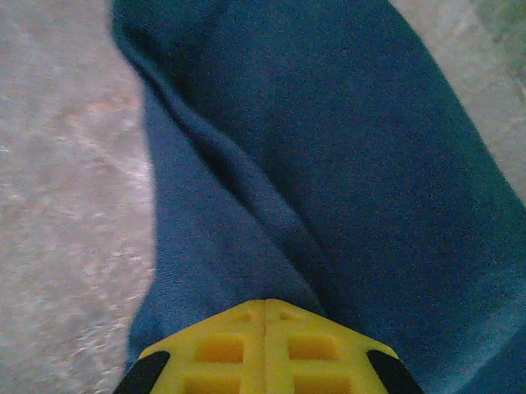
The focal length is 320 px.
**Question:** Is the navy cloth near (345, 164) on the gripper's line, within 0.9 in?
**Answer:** no

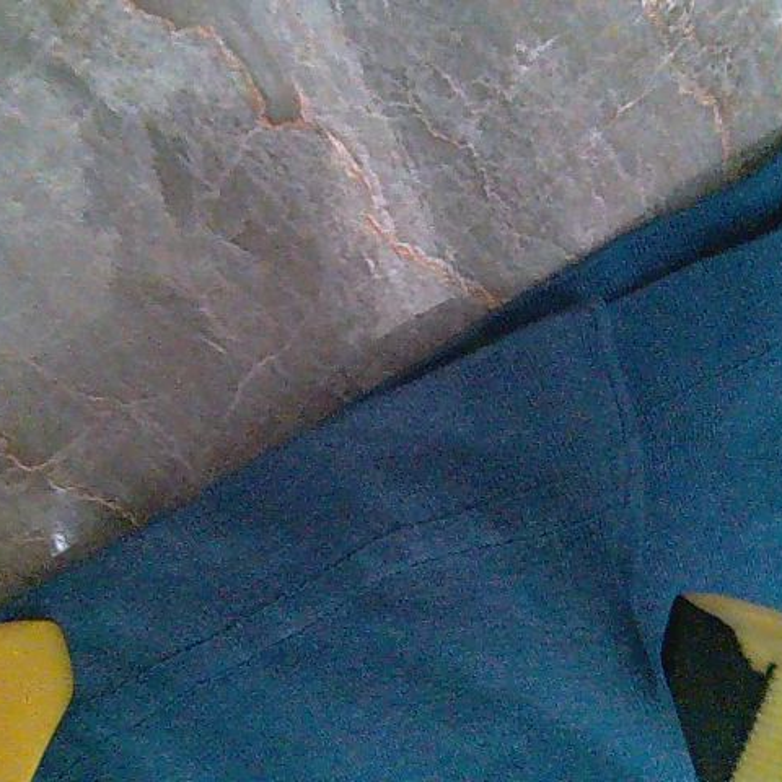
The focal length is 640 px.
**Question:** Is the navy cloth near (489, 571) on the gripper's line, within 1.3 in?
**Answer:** yes

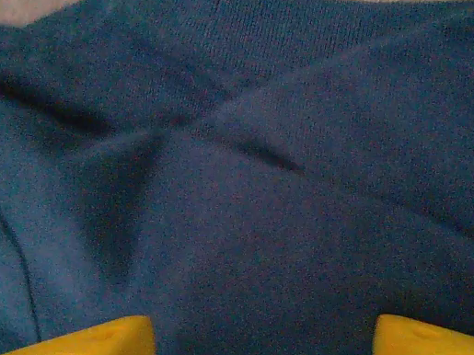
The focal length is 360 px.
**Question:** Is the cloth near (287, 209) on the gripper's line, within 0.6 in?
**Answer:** no

